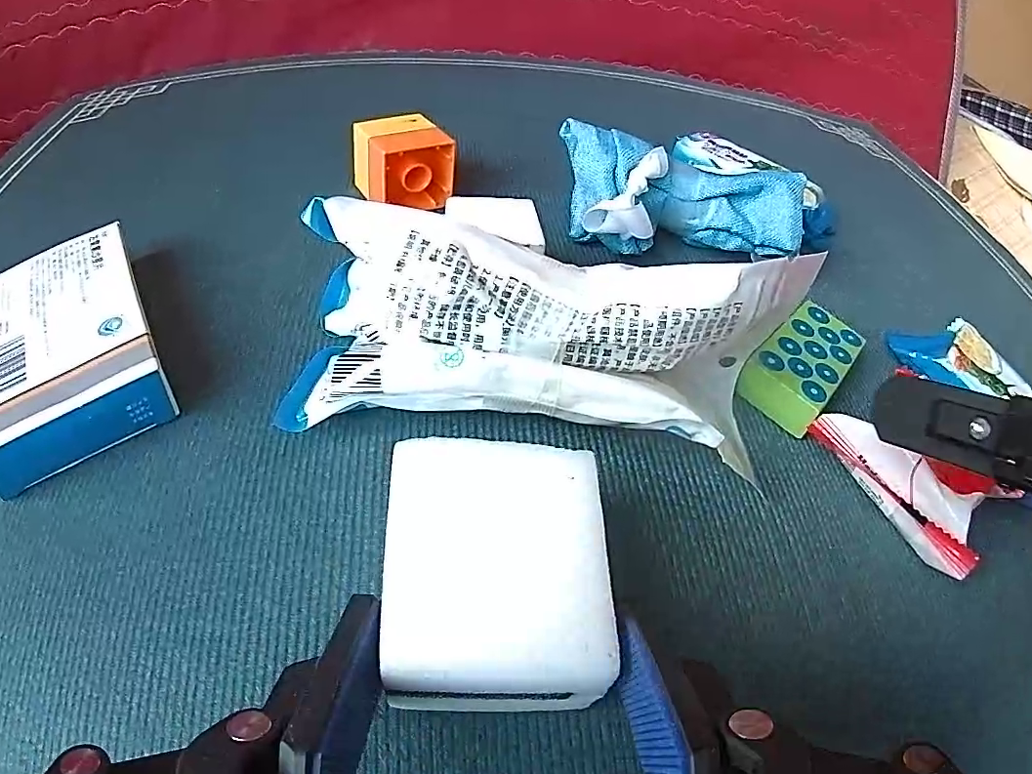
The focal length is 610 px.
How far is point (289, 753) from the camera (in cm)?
7.1
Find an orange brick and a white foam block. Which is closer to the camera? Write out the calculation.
Orange brick: at (403, 159), depth ≈ 21.7 cm
White foam block: at (496, 564), depth ≈ 10.9 cm
Depths: 10.9 < 21.7
Closer to the camera: white foam block
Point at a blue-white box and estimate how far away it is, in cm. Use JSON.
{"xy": [61, 354], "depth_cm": 14.2}
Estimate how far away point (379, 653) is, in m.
0.099
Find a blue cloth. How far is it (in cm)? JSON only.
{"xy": [686, 198], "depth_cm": 22.2}
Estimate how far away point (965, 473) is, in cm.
14.8
